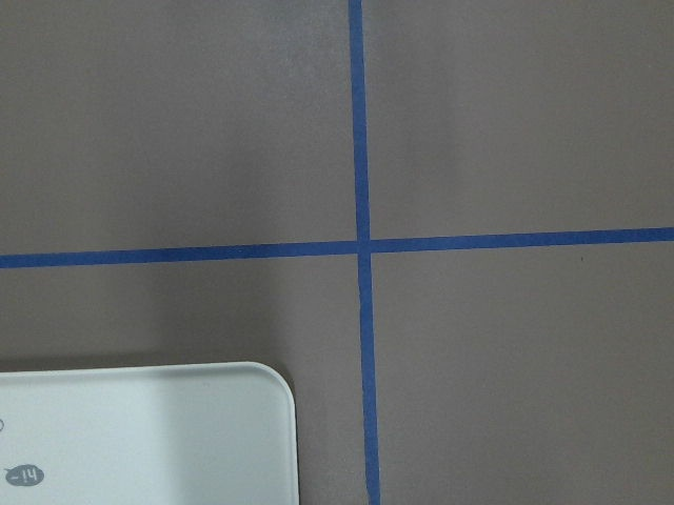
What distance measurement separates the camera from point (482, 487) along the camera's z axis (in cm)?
36.5

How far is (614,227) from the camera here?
1.200 feet

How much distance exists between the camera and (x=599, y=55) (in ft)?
1.201

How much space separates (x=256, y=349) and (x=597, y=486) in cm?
27.8

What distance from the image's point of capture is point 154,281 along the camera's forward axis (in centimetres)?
36.4

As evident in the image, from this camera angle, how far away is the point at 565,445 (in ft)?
1.200

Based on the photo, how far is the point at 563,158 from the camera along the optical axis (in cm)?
36.6

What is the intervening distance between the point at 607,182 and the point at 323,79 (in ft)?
0.746

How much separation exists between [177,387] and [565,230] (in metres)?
0.313

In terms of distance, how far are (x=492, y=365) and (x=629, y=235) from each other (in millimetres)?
143

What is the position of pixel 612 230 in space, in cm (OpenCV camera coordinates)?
(20.7, -1.5, 36.6)

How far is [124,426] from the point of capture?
0.360 m

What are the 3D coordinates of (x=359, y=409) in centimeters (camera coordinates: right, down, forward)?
(1.7, 11.9, 36.4)

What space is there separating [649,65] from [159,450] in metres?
0.468

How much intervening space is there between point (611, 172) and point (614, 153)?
0.015 m

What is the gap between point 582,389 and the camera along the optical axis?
1.200 ft

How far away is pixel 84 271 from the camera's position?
36.4cm

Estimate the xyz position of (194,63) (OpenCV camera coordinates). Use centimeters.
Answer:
(-10.8, -14.1, 36.5)
